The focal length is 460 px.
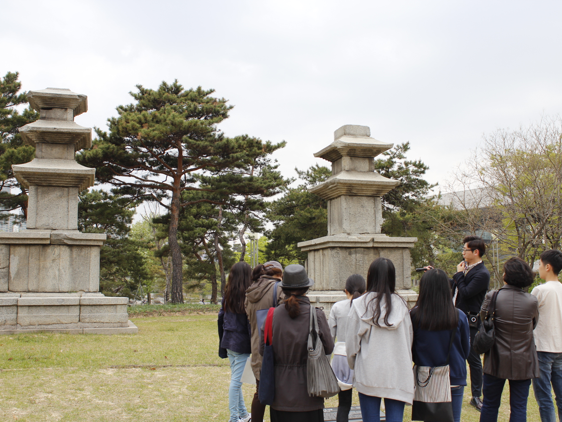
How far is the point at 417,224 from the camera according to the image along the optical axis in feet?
81.3

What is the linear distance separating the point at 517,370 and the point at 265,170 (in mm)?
23030

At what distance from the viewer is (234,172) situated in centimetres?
2298

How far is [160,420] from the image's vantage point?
13.8 ft

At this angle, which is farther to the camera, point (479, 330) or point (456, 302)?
point (456, 302)

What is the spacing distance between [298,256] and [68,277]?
21.4 meters

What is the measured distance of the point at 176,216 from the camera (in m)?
22.5

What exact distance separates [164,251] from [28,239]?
22.2 m

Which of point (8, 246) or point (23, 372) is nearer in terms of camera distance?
point (23, 372)

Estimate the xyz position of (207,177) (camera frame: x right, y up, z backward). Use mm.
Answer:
(-3586, 1624, -22664)

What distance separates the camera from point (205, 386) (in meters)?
5.36

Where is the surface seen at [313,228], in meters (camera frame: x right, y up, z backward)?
(1.78, -0.95, -25.03)

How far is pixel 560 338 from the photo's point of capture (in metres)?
3.88

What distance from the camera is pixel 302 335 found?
3.01 m

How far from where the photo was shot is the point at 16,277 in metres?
8.94

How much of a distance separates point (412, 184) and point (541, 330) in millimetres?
22361

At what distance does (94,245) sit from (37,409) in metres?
5.48

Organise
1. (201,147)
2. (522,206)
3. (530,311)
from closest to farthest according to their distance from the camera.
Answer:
(530,311)
(522,206)
(201,147)

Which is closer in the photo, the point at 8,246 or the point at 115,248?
the point at 8,246

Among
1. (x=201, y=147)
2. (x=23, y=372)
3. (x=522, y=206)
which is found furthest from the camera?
(x=201, y=147)

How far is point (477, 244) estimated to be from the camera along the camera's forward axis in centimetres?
480

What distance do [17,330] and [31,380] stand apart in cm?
375

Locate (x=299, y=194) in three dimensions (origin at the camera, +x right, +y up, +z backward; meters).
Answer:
(1.05, 0.97, -26.34)
